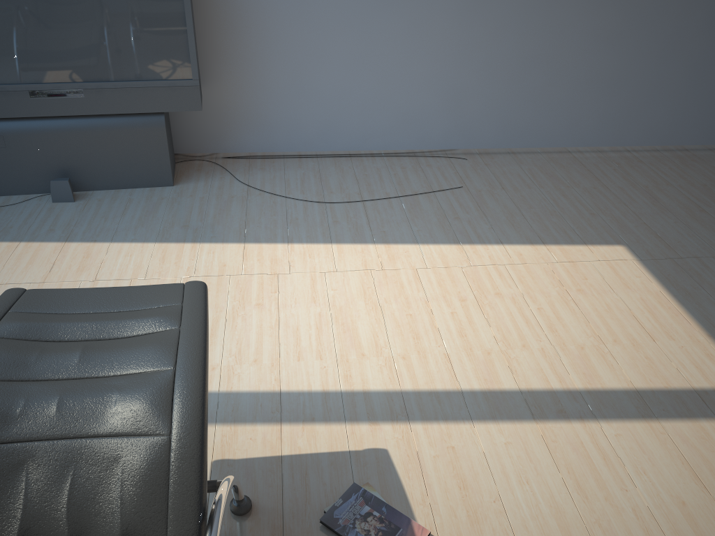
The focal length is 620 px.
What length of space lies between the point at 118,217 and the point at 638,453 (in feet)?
10.1

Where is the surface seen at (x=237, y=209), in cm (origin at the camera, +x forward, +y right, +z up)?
(391, -76, 37)

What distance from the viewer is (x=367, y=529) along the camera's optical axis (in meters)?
2.00

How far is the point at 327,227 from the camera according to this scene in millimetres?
3740

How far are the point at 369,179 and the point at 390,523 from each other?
275 cm

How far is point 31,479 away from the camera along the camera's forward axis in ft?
4.69

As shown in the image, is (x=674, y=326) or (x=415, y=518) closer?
(x=415, y=518)

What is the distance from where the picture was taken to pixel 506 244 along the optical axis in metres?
3.64

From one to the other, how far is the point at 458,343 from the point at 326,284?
0.77 meters

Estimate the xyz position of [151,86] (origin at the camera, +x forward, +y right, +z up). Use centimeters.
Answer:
(383, -127, 112)

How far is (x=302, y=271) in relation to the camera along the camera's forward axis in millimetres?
3321

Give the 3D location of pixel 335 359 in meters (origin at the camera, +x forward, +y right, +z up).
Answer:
(2.73, -0.10, -0.40)

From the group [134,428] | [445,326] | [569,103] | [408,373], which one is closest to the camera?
[134,428]

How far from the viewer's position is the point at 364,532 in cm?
199

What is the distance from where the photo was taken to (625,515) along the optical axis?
82.8 inches

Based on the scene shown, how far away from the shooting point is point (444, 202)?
409cm

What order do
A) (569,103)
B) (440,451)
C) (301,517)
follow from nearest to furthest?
(301,517) → (440,451) → (569,103)

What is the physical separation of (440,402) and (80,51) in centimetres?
292

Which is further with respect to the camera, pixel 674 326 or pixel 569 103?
pixel 569 103

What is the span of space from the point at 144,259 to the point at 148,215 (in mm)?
522

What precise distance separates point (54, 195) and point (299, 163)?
1650 millimetres

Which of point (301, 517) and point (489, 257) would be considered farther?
point (489, 257)

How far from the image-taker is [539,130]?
478cm
